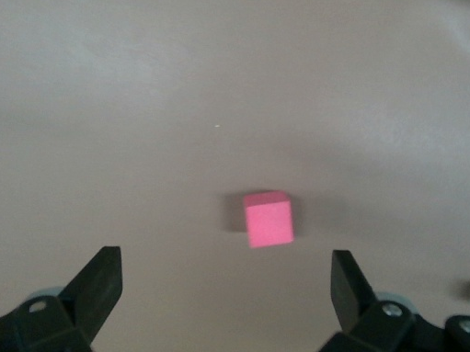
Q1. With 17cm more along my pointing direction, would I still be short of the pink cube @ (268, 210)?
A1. Yes.

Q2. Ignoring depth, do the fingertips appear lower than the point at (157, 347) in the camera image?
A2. No.

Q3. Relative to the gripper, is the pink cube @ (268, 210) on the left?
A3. No.

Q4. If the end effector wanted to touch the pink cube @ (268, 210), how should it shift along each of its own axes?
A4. 3.5cm right, 6.8cm down, 31.9cm forward.

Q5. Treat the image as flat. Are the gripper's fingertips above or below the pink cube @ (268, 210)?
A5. Below.

